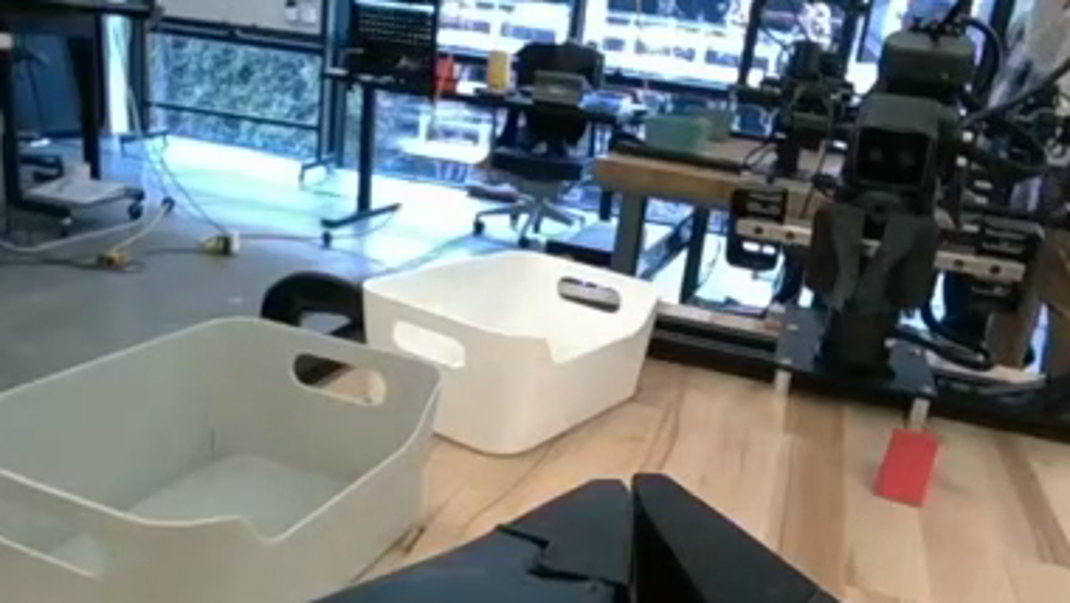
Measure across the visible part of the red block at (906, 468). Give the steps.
Real size ≈ 4.5 cm
Edge pixels: (898, 499), (917, 431)
Size in pixels = √((917 - 898)² + (499 - 431)²) = 71 px
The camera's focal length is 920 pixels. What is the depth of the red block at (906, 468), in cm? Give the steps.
Distance = focal length × real size / size in pixels = 920 × 4.5 / 71 = 58.3 cm
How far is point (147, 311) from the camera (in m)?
3.07
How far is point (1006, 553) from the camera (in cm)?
52.3
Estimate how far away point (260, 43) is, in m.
4.66
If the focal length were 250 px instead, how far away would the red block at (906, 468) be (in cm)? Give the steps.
Distance = focal length × real size / size in pixels = 250 × 4.5 / 71 = 15.8 cm
